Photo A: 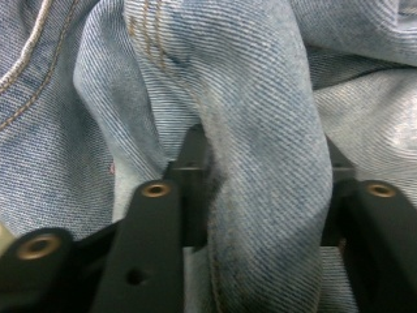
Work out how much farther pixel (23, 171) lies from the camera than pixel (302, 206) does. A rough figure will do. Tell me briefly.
5 cm farther.

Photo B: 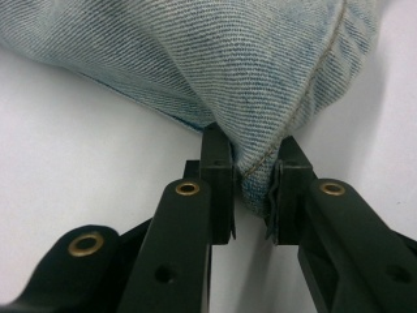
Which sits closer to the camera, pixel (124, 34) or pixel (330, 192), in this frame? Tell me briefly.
Pixel (330, 192), I think.

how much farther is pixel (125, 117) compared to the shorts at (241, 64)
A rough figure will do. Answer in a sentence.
That's about 4 cm.

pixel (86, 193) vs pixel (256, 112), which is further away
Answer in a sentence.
I think pixel (86, 193).

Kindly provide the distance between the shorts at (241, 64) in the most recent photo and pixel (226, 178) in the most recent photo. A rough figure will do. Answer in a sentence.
That's roughly 3 cm.

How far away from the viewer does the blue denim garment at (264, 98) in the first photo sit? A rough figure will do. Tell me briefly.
About 8 cm.

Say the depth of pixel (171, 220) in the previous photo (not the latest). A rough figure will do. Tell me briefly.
Estimated at 7 cm.

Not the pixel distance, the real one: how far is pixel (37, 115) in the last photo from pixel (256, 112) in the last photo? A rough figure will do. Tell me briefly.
Best guess: 11 cm.

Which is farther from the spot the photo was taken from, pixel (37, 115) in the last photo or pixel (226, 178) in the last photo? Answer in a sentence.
Pixel (37, 115) in the last photo is the farther one.

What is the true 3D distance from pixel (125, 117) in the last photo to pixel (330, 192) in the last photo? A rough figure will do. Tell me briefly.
Just about 9 cm.

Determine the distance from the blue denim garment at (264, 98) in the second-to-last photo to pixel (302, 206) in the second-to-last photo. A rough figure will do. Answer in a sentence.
The distance is about 3 cm.

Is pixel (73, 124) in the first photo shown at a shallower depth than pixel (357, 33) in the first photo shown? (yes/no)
No.

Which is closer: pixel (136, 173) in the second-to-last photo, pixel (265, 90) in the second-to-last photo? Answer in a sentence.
Pixel (265, 90) in the second-to-last photo is closer.

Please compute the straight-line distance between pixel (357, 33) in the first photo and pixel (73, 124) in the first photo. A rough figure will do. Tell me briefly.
14 cm

